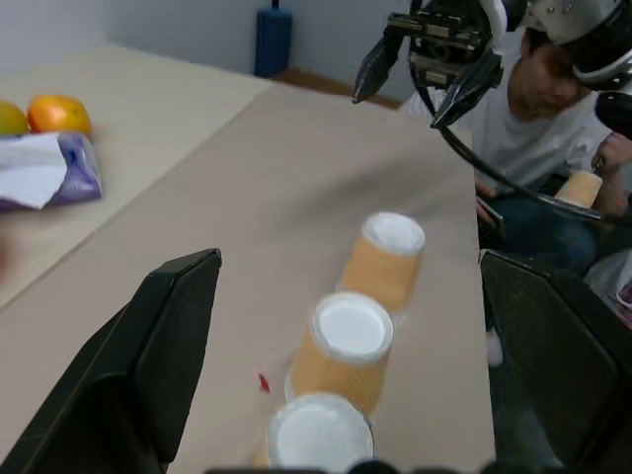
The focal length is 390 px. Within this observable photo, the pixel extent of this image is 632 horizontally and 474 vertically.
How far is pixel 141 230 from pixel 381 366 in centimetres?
28.1

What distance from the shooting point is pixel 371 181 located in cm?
52.5

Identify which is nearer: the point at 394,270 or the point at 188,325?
the point at 188,325

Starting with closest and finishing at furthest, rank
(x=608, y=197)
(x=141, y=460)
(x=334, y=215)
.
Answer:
(x=141, y=460), (x=334, y=215), (x=608, y=197)

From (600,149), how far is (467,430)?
928 millimetres

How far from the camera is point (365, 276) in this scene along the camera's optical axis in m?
0.317

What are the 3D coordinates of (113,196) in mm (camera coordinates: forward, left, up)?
(427, 224, 46)

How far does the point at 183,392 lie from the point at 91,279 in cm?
31.0

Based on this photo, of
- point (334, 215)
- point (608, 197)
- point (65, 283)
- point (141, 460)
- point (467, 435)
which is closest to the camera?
point (141, 460)

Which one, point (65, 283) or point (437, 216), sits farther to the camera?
point (437, 216)

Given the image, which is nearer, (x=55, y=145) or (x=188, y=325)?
(x=188, y=325)

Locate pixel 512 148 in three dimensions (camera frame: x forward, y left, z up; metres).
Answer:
(0.930, -0.472, 0.215)

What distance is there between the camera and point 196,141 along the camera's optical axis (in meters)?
0.544

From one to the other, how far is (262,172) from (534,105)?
1.395ft

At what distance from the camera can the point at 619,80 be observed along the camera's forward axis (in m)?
0.336

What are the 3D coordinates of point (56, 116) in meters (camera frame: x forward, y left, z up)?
(0.456, 0.307, 0.144)

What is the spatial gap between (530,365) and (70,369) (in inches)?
3.32

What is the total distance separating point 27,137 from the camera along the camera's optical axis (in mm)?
368

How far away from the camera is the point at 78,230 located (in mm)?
380

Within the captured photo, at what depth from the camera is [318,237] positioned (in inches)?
16.55

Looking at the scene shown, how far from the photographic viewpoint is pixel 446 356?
1.053 ft

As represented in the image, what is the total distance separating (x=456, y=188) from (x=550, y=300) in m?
0.501

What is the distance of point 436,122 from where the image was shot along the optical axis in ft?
0.839
